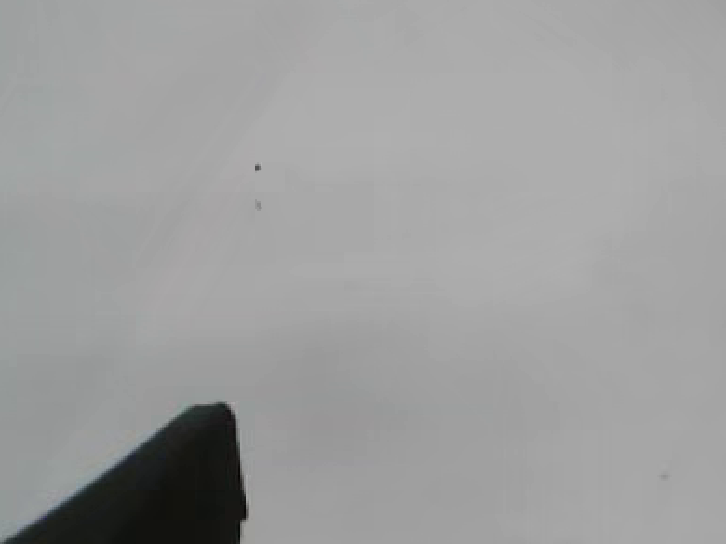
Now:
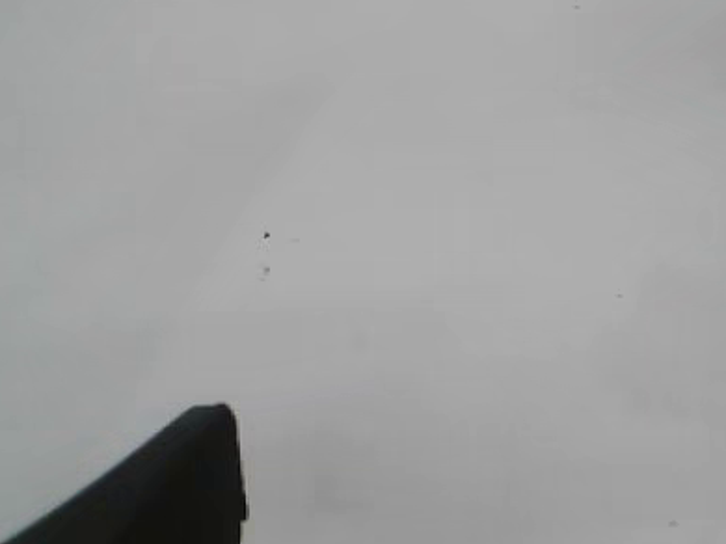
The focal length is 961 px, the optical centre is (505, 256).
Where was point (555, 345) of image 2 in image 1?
[554, 290]
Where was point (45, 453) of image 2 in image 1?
[37, 390]
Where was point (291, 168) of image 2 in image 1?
[282, 94]
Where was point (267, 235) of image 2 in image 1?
[258, 168]
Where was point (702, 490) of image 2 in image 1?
[697, 442]
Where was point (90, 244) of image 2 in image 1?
[75, 172]
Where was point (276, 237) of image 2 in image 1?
[267, 169]
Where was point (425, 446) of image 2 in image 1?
[421, 391]
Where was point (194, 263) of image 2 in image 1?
[183, 194]
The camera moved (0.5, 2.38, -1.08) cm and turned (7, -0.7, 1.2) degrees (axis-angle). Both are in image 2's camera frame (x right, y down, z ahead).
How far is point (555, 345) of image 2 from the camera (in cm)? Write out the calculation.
Match in image 1: (554, 290)
Lens distortion: small
Without the rotation = (554, 290) rotated by (-7, 0.7, -1.2) degrees = (568, 408)
Parallax in y = 408 - 345 = 63 px
Pixels from centre = 408 - 256 = 152 px
Depth = (focal length * move down - pixels from centre * move ahead) / parallax = (961 * 2.38 - 152 * (-1.08)) / 63 = (2287.18 - (-164.16)) / 63 = 2451.34 / 63 = 38.9 cm
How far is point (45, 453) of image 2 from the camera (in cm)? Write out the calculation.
Match in image 1: (37, 390)
Lens distortion: small
Without the rotation = (37, 390) rotated by (-7, 0.7, -1.2) degrees = (44, 521)
Parallax in y = 521 - 453 = 68 px
Pixels from centre = 521 - 256 = 265 px
Depth = (focal length * move down - pixels from centre * move ahead) / parallax = (961 * 2.38 - 265 * (-1.08)) / 68 = (2287.18 - (-286.2)) / 68 = 2573.38 / 68 = 37.8 cm
